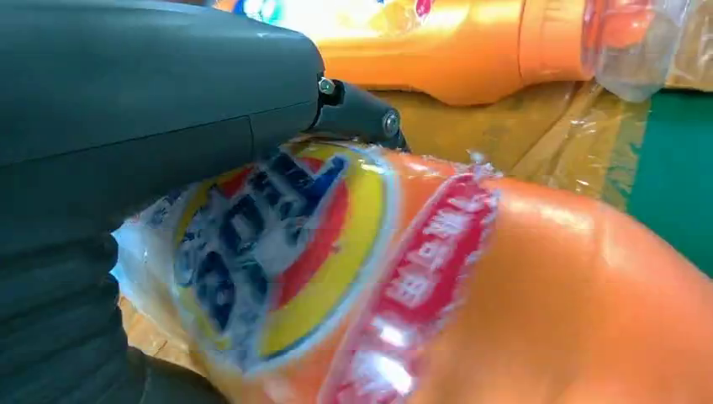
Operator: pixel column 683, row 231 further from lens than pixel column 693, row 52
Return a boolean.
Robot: False
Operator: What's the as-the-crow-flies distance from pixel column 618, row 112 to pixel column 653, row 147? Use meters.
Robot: 0.023
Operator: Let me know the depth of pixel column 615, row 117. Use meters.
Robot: 0.155
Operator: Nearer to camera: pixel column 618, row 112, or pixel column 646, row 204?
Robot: pixel column 646, row 204
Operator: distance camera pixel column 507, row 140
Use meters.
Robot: 0.167
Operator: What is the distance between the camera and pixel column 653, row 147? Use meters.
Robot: 0.142
